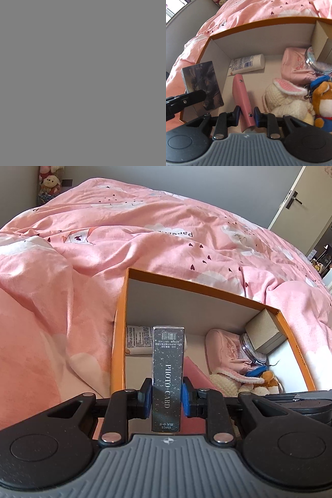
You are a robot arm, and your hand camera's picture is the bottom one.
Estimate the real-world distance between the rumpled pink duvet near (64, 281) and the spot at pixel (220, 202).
about 205.2 cm
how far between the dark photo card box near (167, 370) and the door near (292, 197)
about 236.6 cm
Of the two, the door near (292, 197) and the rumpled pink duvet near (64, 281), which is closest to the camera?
the rumpled pink duvet
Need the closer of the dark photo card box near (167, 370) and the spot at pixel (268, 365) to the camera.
the dark photo card box near (167, 370)
